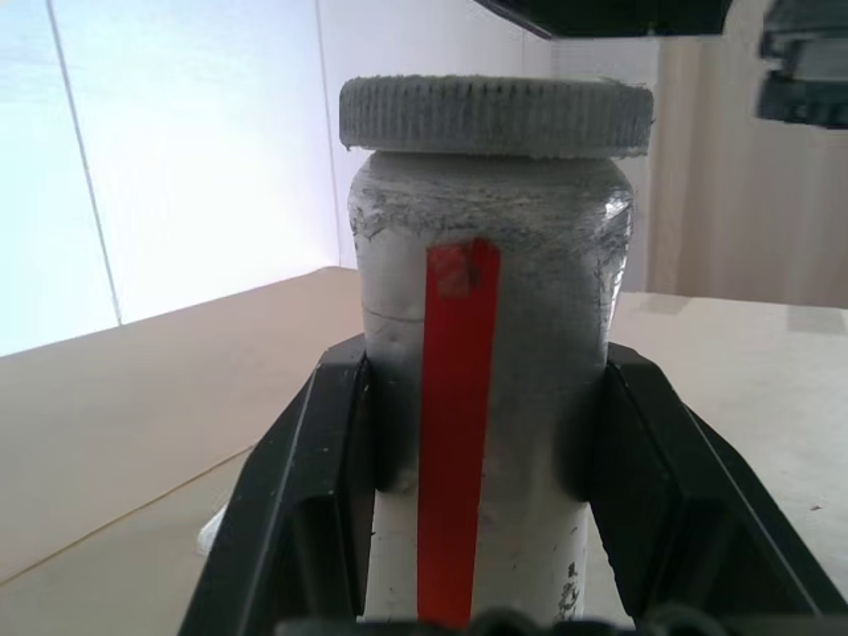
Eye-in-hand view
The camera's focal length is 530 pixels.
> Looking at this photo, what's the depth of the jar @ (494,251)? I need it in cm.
6.6 centimeters
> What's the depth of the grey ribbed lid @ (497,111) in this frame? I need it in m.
0.063 meters
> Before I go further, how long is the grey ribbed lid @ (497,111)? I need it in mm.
42 millimeters
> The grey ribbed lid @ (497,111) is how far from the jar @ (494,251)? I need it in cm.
1.7 centimeters
